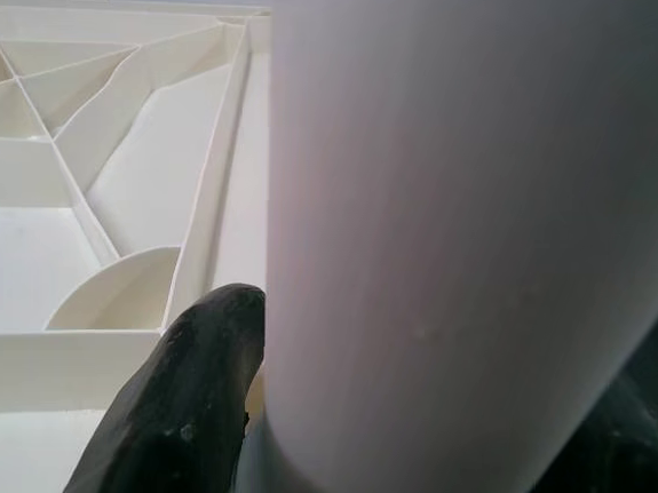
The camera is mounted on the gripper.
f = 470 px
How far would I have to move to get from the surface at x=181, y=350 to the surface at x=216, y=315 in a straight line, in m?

roughly 0.011 m

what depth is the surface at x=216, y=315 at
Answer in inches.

roughly 2.9 in

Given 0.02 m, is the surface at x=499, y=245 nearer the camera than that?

no

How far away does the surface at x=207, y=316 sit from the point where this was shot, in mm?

roughly 73 mm

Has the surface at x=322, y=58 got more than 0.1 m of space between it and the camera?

no

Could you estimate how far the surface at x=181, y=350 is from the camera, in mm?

roughly 65 mm

